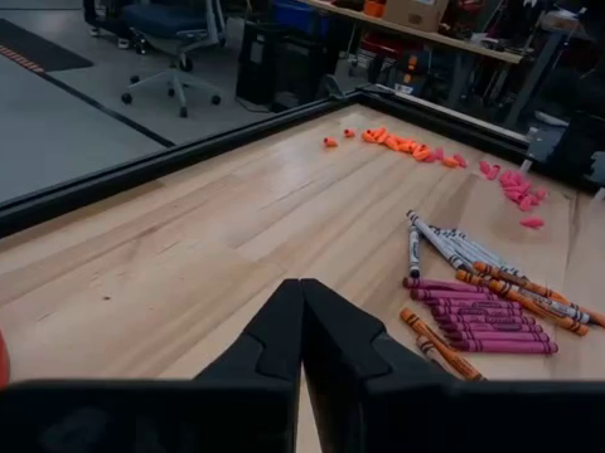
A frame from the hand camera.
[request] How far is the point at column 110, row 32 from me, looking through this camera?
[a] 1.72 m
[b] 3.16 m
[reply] b
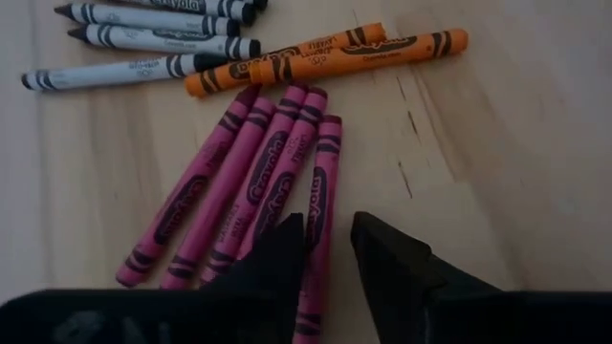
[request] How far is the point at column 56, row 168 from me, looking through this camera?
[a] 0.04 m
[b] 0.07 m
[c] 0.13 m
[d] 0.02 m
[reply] c
